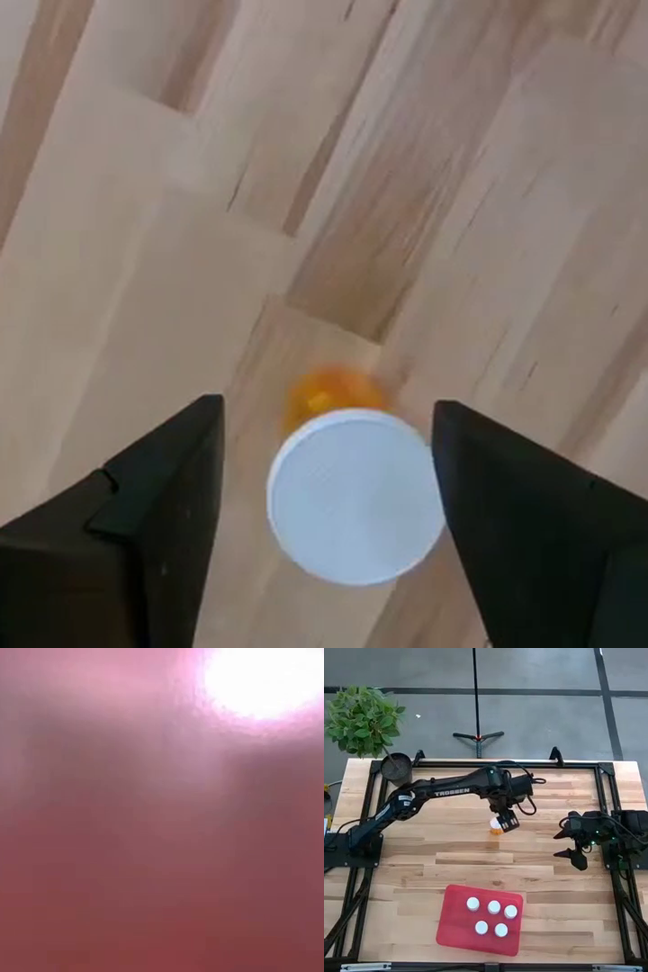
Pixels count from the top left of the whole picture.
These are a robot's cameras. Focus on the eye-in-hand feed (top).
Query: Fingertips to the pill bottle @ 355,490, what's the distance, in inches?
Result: 1.6 inches
